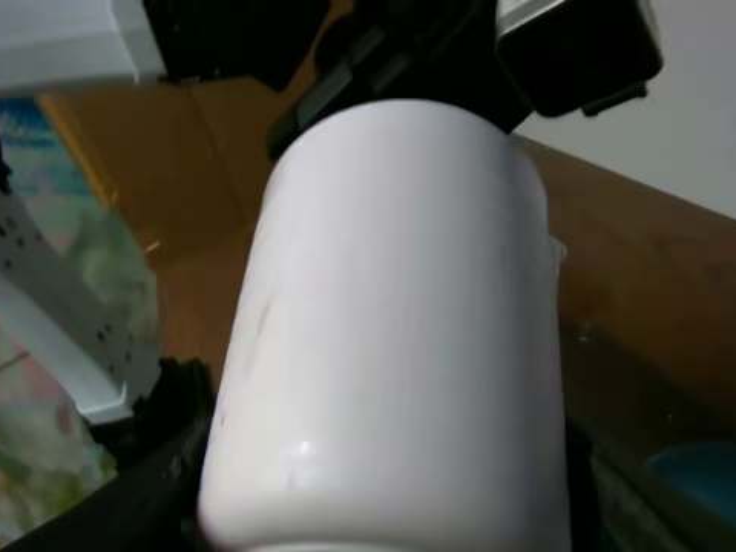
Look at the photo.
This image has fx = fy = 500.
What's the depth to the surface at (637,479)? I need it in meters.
I'd estimate 0.066 meters.
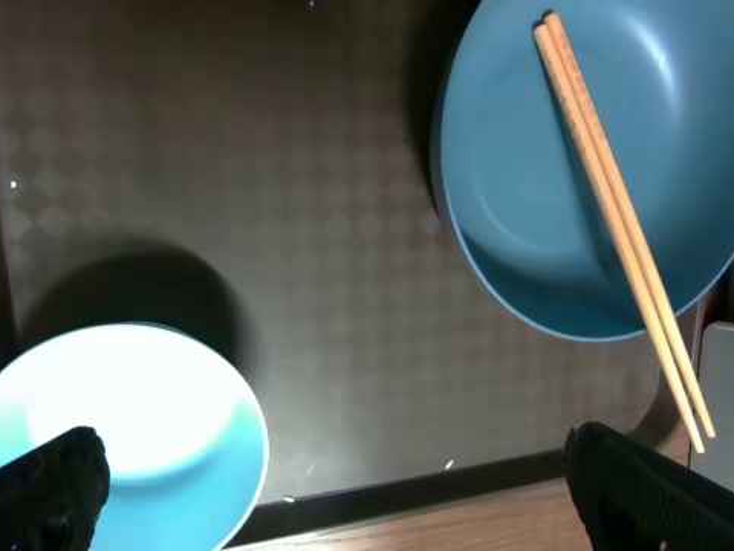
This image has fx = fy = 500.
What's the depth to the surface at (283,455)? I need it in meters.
I'd estimate 0.270 meters.
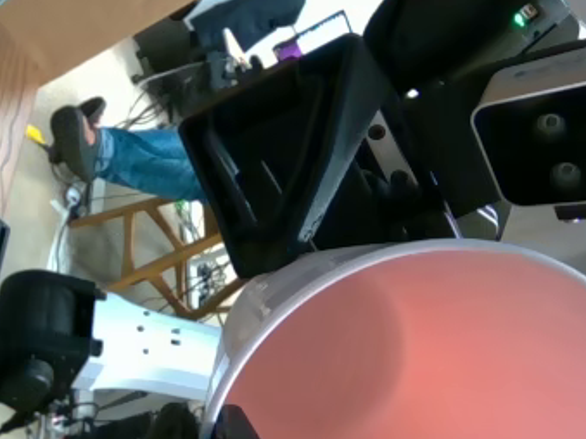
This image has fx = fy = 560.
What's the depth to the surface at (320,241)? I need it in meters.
I'd estimate 0.217 meters.
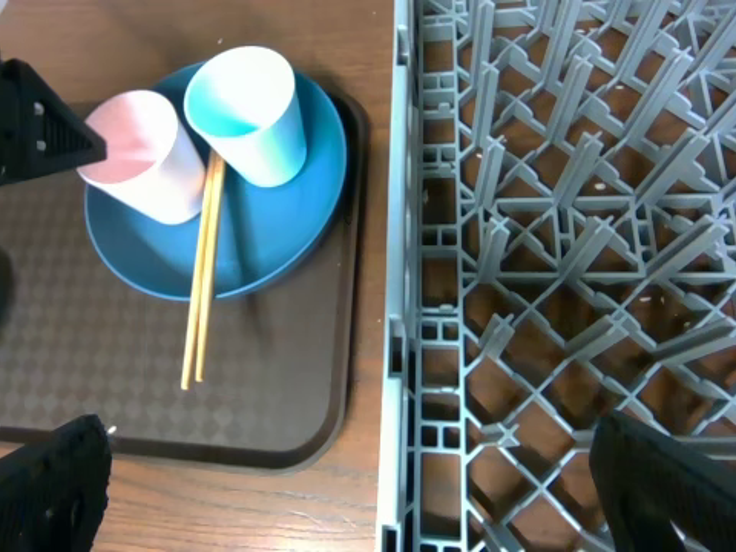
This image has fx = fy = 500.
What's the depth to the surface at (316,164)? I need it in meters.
I'd estimate 0.391 meters.
